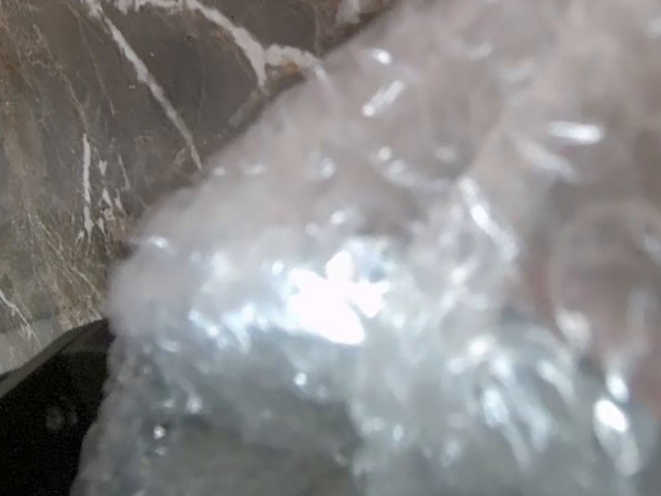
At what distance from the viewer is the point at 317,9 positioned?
0.146 meters

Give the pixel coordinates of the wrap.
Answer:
(641, 214)

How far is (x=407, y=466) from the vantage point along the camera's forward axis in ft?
0.295

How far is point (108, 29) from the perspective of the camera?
23.1 centimetres

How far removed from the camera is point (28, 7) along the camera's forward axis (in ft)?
0.929

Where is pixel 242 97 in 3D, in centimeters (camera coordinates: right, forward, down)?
(-2.3, 17.8, -4.0)

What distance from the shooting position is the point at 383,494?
3.54 inches

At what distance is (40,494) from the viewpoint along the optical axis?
0.497ft

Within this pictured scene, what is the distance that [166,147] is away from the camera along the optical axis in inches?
8.50

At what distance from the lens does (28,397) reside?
153 millimetres
